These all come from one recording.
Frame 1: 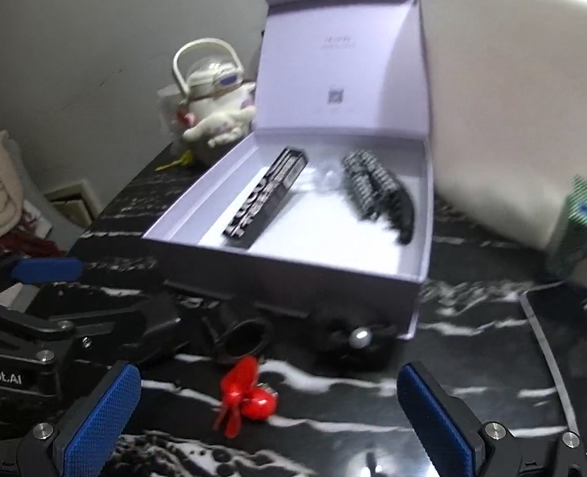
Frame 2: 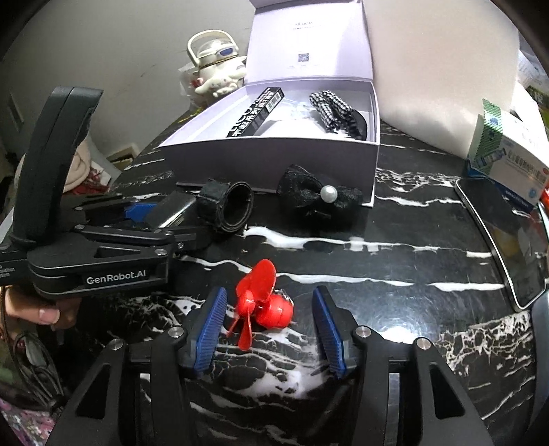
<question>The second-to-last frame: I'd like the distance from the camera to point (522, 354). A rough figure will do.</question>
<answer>The scene depth at point (522, 354) is 17 cm.</answer>
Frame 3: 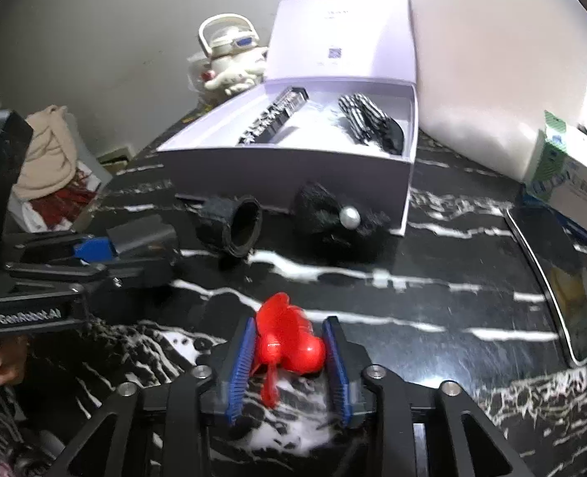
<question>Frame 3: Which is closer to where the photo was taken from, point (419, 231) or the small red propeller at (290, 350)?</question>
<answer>Between point (419, 231) and the small red propeller at (290, 350), the one closer to the camera is the small red propeller at (290, 350).</answer>
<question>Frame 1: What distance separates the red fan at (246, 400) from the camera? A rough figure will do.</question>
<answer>The photo places the red fan at (246, 400) at a depth of 16 cm.</answer>
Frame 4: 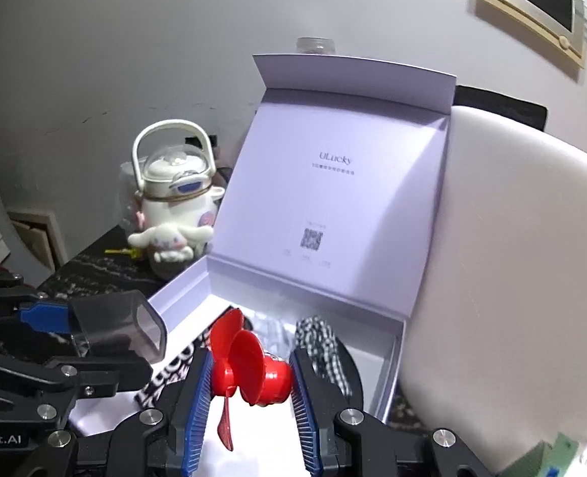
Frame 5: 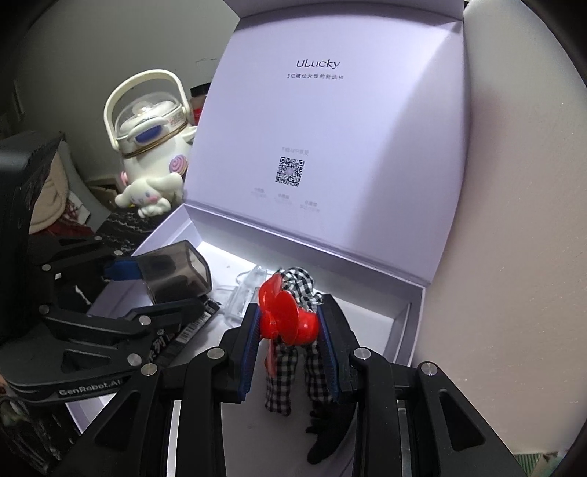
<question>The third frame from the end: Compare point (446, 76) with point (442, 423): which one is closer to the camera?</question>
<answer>Between point (446, 76) and point (442, 423), the one more in the foreground is point (442, 423).</answer>
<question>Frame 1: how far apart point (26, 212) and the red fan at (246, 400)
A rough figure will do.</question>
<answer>The segment joining point (26, 212) and the red fan at (246, 400) has a length of 96 cm.</answer>
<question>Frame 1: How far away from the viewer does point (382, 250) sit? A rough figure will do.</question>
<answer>The range from the camera to point (382, 250) is 27 cm.</answer>
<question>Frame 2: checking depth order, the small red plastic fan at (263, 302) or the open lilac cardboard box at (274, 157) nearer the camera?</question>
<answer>In the comparison between the small red plastic fan at (263, 302) and the open lilac cardboard box at (274, 157), the closer to the camera is the small red plastic fan.</answer>
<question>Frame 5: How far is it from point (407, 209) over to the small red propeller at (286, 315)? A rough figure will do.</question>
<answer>In the real scene, point (407, 209) and the small red propeller at (286, 315) are separated by 9 cm, point to point.</answer>
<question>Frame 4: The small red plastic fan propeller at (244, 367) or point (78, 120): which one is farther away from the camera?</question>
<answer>Of the small red plastic fan propeller at (244, 367) and point (78, 120), the one farther from the camera is point (78, 120).</answer>
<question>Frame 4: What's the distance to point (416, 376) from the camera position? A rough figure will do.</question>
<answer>Along the camera's viewing axis, point (416, 376) is 25 cm out.</answer>
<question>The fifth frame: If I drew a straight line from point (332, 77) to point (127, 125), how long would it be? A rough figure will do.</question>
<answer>The vector from point (332, 77) to point (127, 125) has a length of 19 cm.</answer>
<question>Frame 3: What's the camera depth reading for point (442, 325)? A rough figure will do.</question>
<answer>The scene depth at point (442, 325) is 12 cm.</answer>
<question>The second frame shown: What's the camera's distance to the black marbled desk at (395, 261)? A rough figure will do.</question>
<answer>Along the camera's viewing axis, the black marbled desk at (395, 261) is 13 cm out.</answer>
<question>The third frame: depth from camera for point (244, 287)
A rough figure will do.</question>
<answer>Along the camera's viewing axis, point (244, 287) is 16 cm out.</answer>
